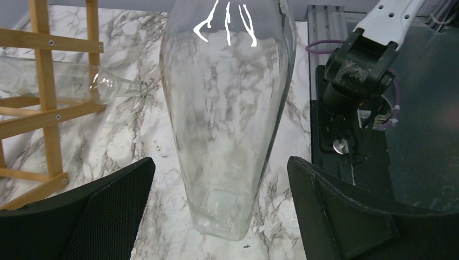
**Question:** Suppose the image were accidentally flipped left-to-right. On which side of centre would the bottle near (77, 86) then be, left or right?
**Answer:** right

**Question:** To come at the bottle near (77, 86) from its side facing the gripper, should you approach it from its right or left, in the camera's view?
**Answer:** right

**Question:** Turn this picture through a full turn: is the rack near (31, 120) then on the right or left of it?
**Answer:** left

